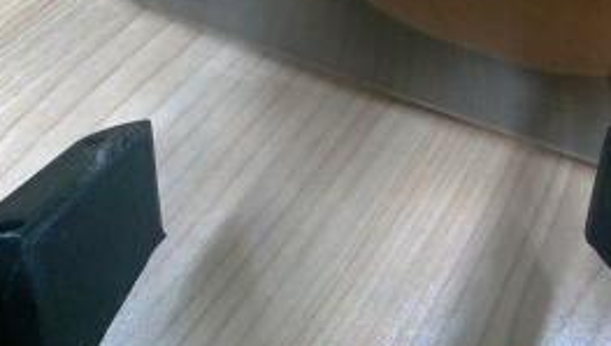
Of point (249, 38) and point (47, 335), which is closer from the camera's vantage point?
point (47, 335)

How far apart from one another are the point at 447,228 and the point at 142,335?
0.071 m

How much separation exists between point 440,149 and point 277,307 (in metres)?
0.054

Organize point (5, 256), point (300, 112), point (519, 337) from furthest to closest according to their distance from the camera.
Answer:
point (300, 112)
point (519, 337)
point (5, 256)

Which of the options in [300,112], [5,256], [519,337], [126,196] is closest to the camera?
[5,256]

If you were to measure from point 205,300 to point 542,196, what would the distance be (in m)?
0.082

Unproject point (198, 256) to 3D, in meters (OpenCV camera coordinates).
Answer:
(-0.024, 0.019, 0.116)

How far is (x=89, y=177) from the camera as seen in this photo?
0.078 meters

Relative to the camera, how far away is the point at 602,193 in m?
0.089

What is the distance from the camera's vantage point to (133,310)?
4.42 inches

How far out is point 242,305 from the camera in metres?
0.112

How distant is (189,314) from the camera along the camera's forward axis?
0.112m

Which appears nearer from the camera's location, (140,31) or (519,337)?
(519,337)

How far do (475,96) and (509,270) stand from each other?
42 mm

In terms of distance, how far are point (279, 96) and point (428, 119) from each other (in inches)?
1.53

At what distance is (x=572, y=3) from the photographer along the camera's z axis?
90 mm

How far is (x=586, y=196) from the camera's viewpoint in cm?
11.9

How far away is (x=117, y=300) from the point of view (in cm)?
8.7

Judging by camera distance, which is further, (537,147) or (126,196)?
(537,147)

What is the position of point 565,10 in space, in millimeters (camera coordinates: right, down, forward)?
(50, -31, 92)

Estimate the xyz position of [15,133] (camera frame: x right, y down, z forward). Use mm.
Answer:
(-73, -10, 129)

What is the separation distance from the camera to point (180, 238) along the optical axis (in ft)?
0.387

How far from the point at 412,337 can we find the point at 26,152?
10.2cm
